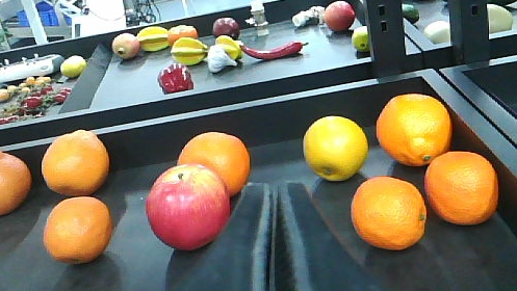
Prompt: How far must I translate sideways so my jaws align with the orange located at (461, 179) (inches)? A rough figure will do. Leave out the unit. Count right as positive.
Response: 8

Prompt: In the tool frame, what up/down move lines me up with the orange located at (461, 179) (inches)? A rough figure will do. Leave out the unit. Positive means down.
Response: 8

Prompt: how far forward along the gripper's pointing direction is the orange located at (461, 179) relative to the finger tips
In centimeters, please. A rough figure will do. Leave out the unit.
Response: 35

